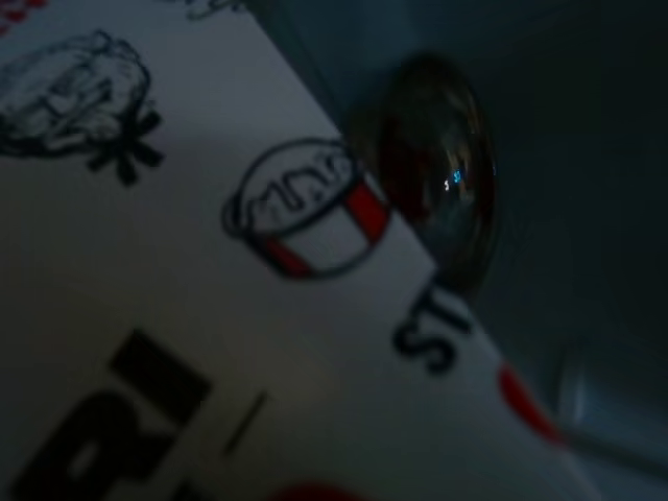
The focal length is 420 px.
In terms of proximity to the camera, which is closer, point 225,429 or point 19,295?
point 225,429

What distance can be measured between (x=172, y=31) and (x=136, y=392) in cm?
7.2

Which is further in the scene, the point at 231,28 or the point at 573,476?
the point at 231,28

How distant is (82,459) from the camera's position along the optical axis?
0.186 ft

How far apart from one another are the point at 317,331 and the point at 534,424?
34 millimetres

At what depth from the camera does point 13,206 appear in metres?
0.081

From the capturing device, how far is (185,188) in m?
0.069

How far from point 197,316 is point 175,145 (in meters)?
0.032

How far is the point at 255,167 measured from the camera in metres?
0.062

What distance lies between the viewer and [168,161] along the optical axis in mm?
73

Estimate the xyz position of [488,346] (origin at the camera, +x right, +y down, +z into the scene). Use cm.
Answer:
(2.7, 1.7, 7.4)

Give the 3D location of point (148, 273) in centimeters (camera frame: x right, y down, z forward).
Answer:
(-2.9, 0.4, 6.4)

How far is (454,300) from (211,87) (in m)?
0.058

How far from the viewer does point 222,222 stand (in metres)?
0.065

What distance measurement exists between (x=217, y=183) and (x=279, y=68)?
1.16 inches

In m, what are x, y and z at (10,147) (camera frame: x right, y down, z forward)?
(-0.067, -0.021, 0.087)

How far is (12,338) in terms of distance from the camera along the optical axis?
7.2 centimetres

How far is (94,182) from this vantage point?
0.076 m

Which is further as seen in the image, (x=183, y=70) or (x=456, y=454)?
(x=183, y=70)

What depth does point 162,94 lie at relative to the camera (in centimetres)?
8.1
